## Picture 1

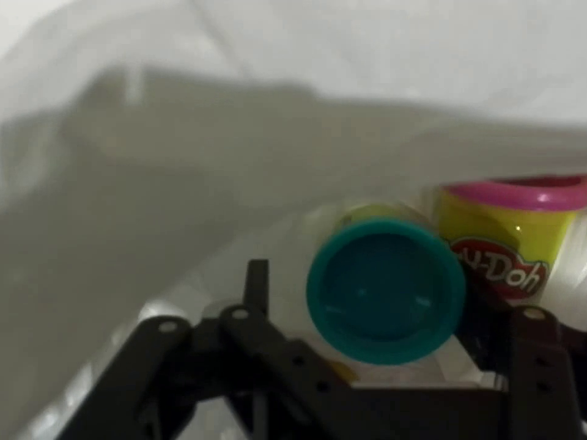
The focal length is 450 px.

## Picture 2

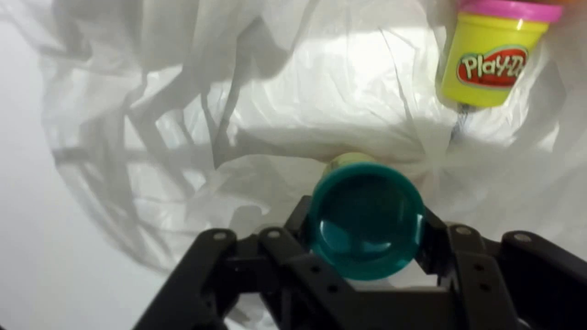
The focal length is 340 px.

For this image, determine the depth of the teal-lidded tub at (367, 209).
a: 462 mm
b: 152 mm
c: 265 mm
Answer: b
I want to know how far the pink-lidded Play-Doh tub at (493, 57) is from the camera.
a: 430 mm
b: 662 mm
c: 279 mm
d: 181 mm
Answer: d
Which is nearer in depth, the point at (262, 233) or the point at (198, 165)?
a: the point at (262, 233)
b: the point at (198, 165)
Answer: a
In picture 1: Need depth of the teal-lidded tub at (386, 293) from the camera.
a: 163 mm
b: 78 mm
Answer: a
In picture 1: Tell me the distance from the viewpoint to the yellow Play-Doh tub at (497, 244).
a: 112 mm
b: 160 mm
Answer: b
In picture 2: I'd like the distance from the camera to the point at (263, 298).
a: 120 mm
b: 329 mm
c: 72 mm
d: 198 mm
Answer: a
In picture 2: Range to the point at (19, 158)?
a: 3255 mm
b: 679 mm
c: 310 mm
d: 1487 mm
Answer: c
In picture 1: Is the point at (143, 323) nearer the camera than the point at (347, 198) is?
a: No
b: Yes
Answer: b
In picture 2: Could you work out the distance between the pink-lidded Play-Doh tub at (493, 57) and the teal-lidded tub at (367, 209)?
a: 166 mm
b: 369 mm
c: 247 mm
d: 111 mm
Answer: d
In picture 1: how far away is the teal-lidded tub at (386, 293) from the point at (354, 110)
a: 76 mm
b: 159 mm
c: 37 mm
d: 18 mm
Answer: a
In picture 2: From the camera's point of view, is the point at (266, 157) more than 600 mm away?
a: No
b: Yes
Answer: a
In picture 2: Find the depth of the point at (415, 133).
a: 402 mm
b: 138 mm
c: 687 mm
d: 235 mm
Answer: d
